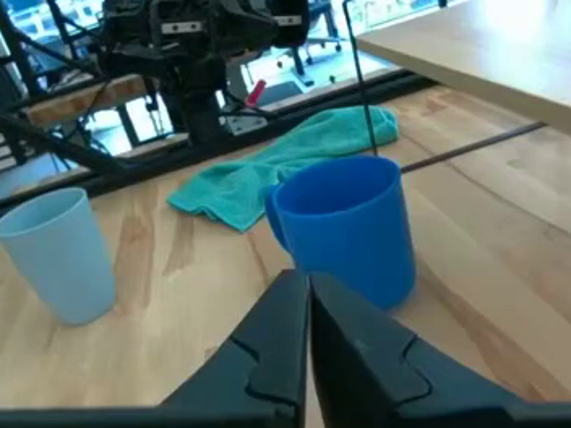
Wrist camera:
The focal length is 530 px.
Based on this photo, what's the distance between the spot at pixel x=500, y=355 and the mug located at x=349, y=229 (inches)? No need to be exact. About 4 in
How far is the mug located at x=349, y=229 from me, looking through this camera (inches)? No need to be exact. About 13 in
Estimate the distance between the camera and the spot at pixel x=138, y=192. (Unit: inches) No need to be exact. About 28 in
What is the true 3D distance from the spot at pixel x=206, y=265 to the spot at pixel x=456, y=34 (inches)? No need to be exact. About 11 in
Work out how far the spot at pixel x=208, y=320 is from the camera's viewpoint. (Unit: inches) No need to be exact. About 16 in
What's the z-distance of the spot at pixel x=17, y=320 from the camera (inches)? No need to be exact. About 19 in
